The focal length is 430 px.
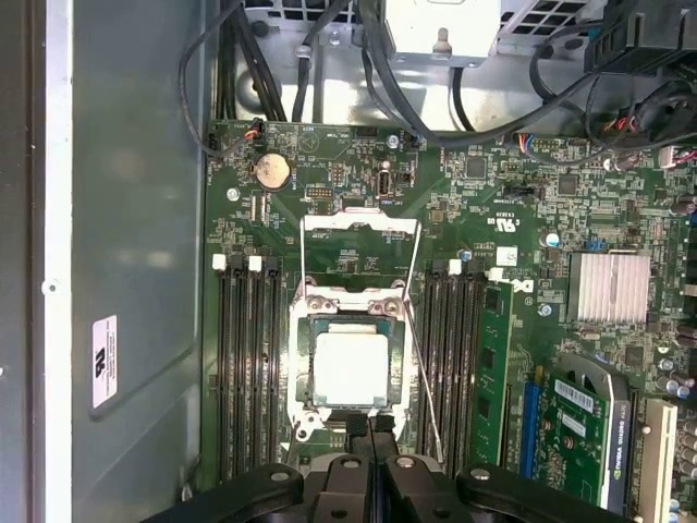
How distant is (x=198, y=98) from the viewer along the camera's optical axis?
242 mm

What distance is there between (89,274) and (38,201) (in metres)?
0.033

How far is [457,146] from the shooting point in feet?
0.836

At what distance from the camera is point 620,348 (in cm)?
27.3

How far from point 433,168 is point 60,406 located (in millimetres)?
221

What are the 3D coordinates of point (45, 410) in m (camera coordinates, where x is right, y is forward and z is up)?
(-0.079, 0.113, -0.038)

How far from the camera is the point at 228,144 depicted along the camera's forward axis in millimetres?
258

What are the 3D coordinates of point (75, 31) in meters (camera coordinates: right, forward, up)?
(-0.073, 0.115, 0.063)

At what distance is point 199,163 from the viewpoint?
0.823 ft

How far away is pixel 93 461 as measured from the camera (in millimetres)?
146

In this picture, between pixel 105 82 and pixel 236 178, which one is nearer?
pixel 105 82

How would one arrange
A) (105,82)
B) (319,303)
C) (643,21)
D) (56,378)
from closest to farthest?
(56,378)
(105,82)
(643,21)
(319,303)

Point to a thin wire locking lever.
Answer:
[430, 402]

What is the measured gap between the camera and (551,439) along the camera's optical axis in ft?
0.811

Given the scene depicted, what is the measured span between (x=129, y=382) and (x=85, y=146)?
94 mm

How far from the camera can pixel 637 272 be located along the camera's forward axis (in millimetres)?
260

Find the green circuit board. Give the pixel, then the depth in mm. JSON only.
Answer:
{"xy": [490, 218], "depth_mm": 266}

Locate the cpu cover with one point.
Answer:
(376, 221)

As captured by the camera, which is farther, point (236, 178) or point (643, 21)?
point (236, 178)

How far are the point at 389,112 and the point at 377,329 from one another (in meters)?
0.132
